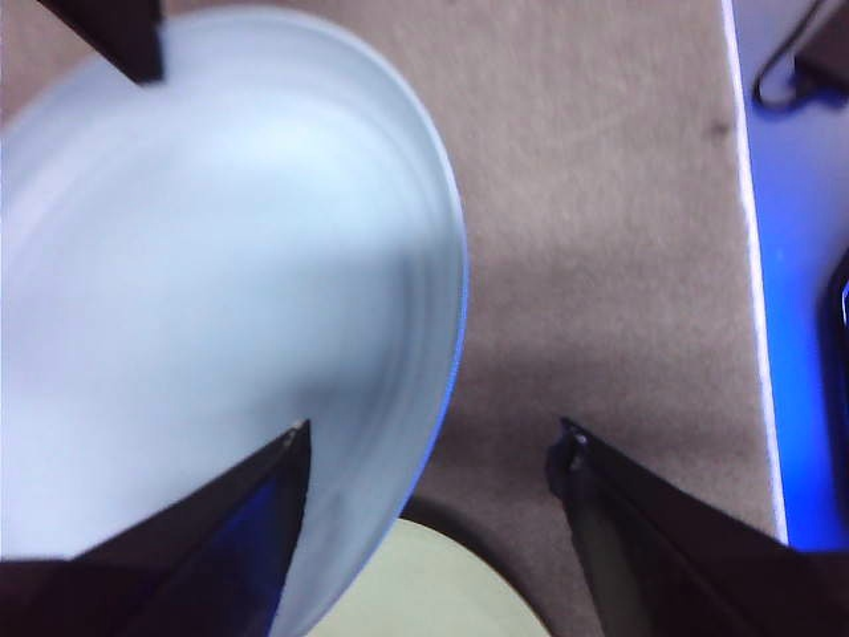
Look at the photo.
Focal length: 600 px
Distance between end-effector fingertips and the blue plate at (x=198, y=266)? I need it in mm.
137
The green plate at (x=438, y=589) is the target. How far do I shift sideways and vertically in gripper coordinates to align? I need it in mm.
right by 1; down by 153
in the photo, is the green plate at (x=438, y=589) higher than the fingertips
No.
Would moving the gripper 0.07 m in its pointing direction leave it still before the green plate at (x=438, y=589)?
Yes.
